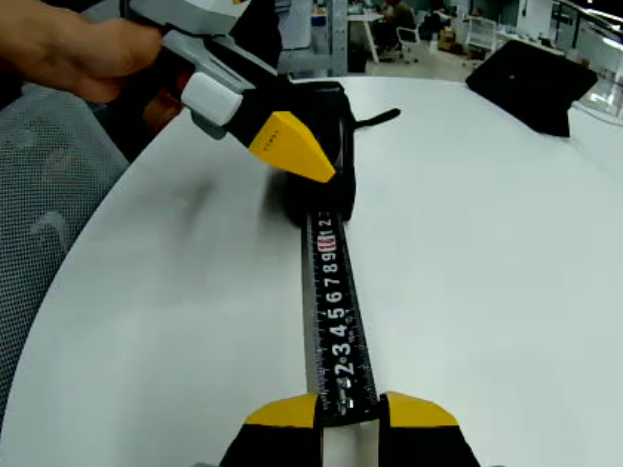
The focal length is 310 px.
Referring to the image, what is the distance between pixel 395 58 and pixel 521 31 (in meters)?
2.474

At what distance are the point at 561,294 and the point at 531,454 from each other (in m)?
0.112

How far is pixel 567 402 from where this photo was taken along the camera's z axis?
0.345 feet

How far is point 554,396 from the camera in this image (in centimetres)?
11.0

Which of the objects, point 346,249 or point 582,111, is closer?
point 346,249

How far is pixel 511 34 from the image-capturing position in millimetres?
3522

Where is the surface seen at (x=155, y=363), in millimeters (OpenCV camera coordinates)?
(-89, 70, 148)

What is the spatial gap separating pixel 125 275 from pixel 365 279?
17.0 centimetres

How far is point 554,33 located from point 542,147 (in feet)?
18.726

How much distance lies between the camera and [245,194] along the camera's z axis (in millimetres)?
259

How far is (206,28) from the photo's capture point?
0.522 feet

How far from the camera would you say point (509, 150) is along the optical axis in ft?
0.996

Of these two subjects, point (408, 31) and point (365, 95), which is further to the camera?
point (408, 31)

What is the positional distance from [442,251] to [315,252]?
0.286 ft

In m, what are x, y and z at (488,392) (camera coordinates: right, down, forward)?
(0.085, 0.079, 0.122)

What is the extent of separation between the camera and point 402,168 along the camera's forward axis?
275mm

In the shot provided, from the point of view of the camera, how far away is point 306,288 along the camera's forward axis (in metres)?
0.182

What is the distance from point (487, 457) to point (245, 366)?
0.411 feet

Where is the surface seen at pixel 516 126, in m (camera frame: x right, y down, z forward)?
(0.289, -0.158, 0.361)

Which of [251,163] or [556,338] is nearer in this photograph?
[556,338]

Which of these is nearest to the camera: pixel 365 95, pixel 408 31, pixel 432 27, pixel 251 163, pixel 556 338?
pixel 556 338

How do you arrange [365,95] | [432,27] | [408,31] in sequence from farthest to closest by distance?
[432,27], [408,31], [365,95]

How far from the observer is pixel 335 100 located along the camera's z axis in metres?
0.185
